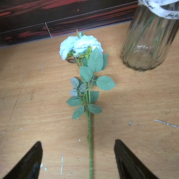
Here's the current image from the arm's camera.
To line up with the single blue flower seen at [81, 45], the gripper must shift right.
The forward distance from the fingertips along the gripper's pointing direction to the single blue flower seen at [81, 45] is 0.202m.
